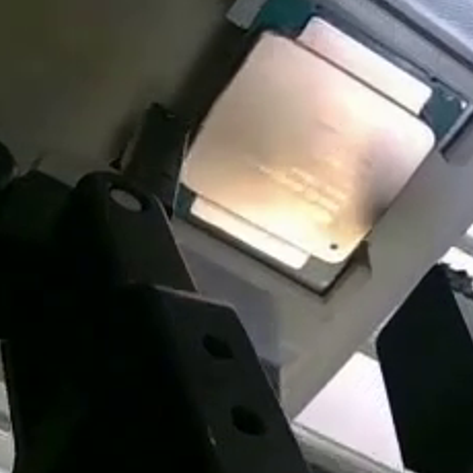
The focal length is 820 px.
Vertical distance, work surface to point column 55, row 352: 9 centimeters.
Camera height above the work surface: 16 centimeters.
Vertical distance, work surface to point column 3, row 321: 8 centimeters.
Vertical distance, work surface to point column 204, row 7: 0 centimeters.
